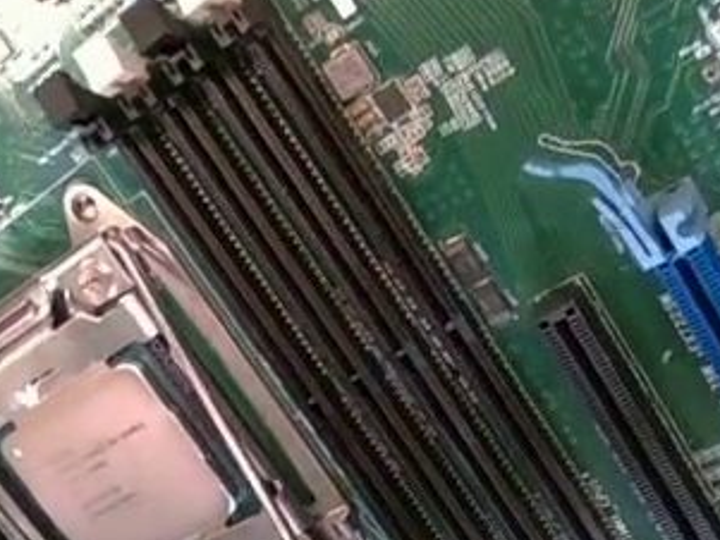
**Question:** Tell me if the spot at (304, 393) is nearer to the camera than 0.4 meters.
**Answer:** yes

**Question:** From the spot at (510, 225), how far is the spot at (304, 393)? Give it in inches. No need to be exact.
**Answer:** approx. 2 inches

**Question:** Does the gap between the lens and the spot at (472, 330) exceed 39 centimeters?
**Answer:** no

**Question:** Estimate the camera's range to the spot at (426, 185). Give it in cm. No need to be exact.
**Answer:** approx. 17 centimeters

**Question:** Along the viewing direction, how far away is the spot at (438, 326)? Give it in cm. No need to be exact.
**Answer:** approx. 17 centimeters

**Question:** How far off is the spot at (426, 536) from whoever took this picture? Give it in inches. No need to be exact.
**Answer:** approx. 7 inches

